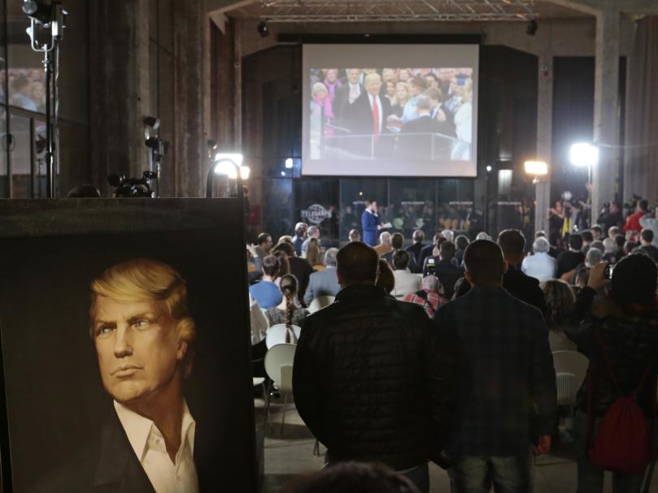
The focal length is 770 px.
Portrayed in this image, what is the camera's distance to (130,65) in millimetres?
12725

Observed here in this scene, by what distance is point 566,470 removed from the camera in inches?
206

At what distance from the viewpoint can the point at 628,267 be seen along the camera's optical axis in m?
3.36

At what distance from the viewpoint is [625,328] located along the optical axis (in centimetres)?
341

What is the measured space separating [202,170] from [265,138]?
6335 mm

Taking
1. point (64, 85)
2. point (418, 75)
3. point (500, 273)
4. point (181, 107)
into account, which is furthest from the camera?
point (418, 75)

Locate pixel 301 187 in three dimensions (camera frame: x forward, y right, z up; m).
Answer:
(23.54, -0.84, 1.81)

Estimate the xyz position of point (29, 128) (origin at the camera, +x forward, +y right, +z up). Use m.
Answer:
(10.37, -3.98, 1.57)

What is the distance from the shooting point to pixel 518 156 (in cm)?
2332

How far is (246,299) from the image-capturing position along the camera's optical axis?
6.99ft

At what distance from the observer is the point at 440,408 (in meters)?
2.93

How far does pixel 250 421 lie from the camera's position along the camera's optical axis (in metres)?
2.13

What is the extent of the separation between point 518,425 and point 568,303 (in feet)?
8.26

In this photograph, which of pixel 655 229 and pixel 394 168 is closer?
pixel 655 229

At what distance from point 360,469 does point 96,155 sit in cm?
1254

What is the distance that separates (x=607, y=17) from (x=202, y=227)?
725 inches

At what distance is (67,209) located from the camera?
6.24 feet

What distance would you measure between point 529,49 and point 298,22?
6.94 meters

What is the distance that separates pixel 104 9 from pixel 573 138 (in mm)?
15124

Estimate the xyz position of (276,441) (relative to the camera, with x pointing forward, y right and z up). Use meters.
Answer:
(5.93, -0.40, -1.49)

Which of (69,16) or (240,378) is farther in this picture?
(69,16)

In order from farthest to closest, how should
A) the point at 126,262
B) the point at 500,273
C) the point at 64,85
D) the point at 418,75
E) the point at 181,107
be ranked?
the point at 418,75 → the point at 181,107 → the point at 64,85 → the point at 500,273 → the point at 126,262

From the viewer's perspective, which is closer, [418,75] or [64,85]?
[64,85]
